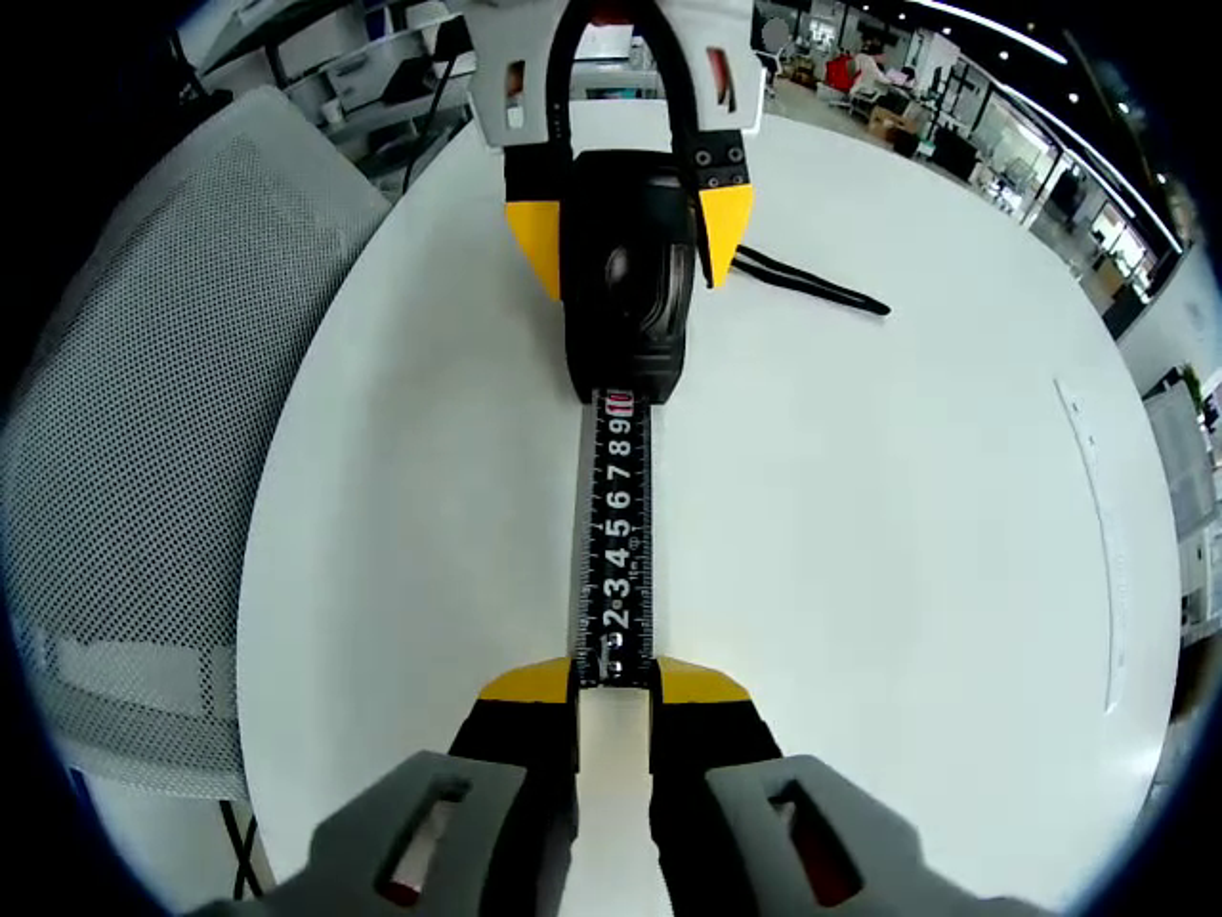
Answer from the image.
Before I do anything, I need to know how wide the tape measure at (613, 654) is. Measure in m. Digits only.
0.022
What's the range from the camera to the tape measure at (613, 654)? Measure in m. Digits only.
0.115
